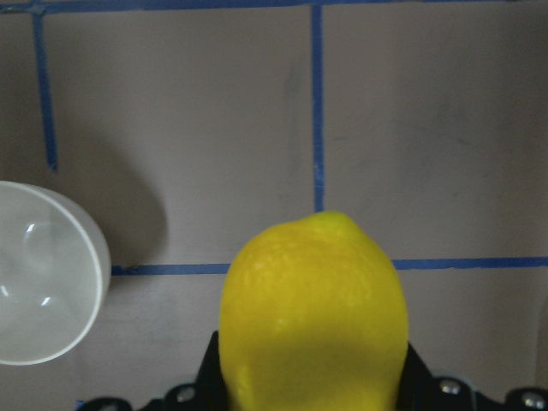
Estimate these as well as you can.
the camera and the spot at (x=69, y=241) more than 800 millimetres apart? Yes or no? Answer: No
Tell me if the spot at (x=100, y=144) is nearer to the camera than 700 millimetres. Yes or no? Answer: Yes
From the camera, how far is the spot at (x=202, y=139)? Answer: 360 millimetres
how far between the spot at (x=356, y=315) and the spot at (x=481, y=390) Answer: 354 millimetres
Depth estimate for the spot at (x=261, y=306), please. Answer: 132 millimetres
